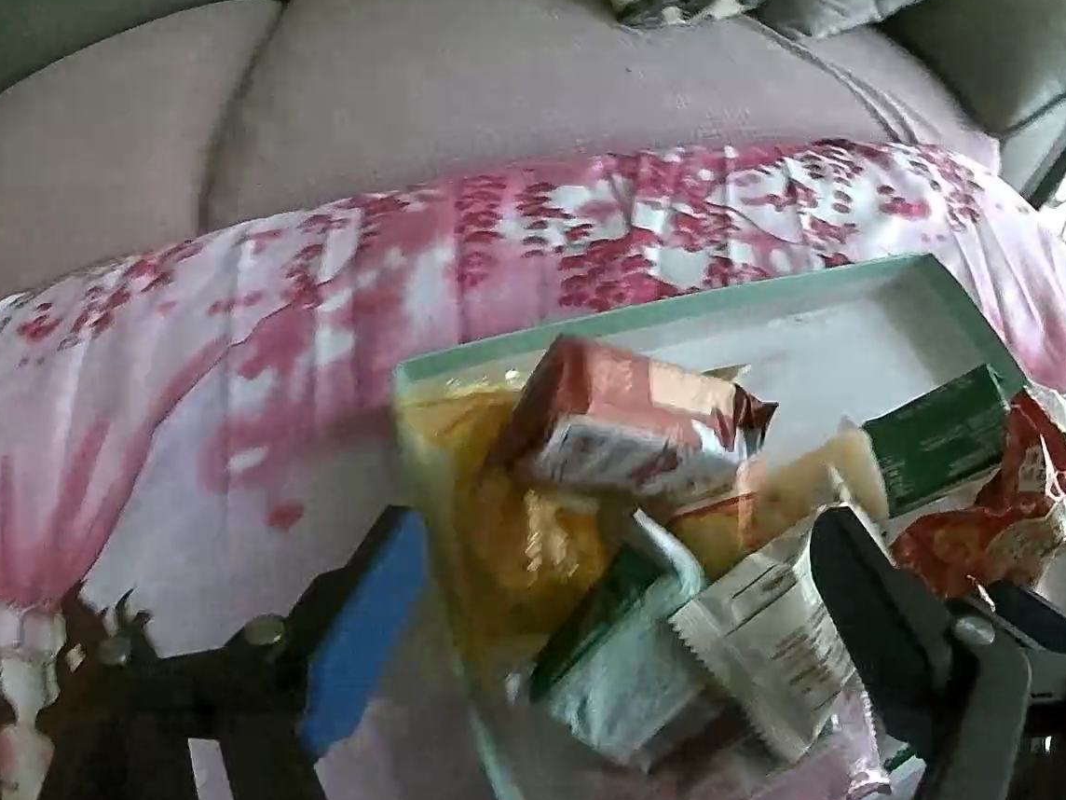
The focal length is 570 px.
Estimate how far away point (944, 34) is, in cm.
50.4
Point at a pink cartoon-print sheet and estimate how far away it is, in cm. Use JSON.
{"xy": [153, 443], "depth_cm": 20.2}
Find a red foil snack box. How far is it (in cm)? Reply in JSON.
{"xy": [604, 418], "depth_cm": 14.9}
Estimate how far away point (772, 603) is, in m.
0.149
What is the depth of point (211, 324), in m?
0.242
